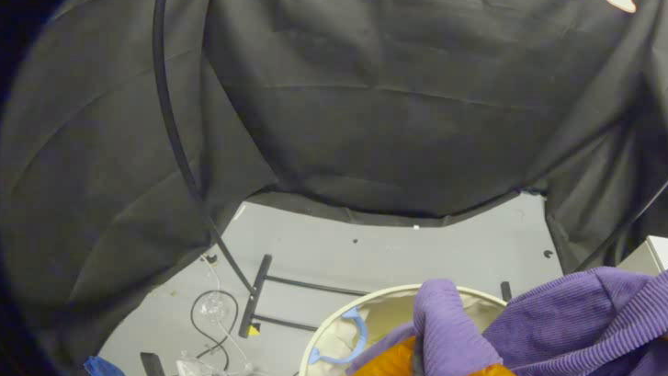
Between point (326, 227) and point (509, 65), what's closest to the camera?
point (509, 65)

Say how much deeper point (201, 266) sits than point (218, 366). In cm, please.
28.5 centimetres

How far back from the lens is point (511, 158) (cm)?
93.8 centimetres

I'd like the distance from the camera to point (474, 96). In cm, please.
79.9 centimetres

